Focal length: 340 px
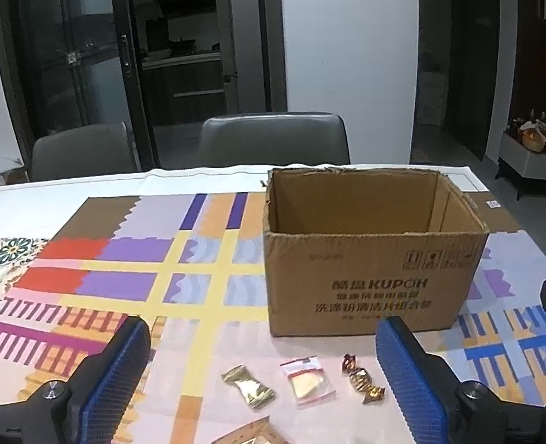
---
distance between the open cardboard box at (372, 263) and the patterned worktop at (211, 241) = 31.5 centimeters
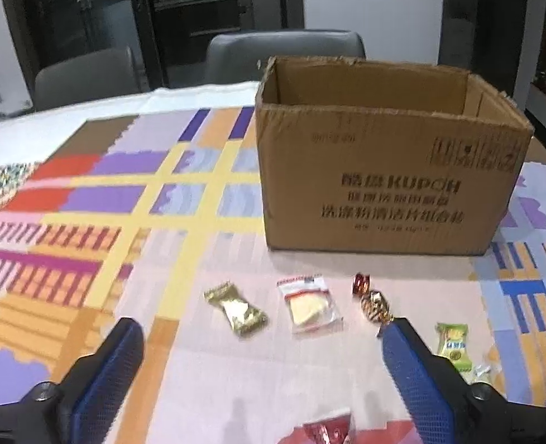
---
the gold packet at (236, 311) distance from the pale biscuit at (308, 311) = 6.0 centimeters
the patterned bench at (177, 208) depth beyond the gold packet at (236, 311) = 12.3 centimeters
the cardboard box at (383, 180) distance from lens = 26.5 centimeters
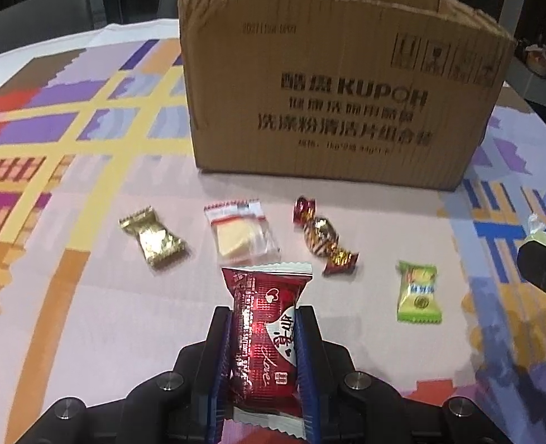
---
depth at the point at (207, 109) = 23.3 centimeters
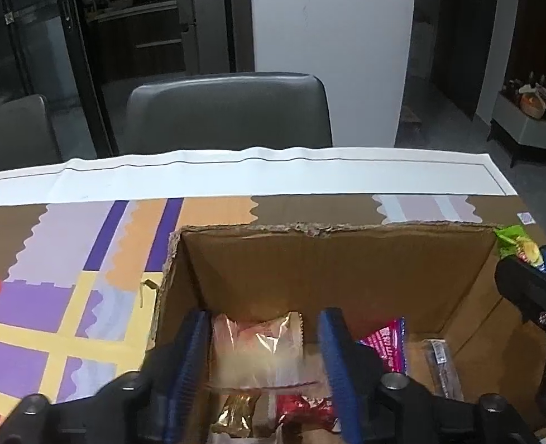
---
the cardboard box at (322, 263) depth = 22.6 centimeters
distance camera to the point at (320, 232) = 21.0 centimeters
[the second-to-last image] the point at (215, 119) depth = 24.0 centimeters
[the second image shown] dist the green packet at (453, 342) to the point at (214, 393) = 19.2 centimeters
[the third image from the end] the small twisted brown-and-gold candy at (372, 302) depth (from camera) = 26.8 centimeters
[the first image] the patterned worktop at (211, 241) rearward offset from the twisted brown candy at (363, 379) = 24.7 centimeters
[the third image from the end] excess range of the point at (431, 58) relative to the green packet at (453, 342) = 103.1 centimeters
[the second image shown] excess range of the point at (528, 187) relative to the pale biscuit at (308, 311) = 11.8 centimeters
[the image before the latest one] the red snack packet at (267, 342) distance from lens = 10.4 centimeters
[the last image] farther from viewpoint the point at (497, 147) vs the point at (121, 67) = The point at (121, 67)
